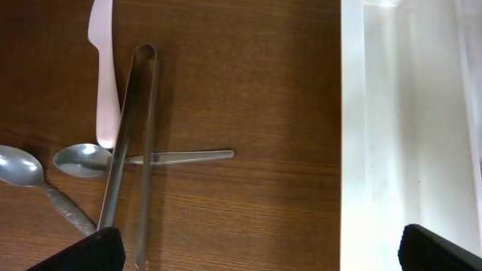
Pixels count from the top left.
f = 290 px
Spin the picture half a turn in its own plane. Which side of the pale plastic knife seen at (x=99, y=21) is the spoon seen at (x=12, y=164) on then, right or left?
right
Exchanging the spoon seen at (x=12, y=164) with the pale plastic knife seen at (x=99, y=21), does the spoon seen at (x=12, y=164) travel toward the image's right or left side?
right
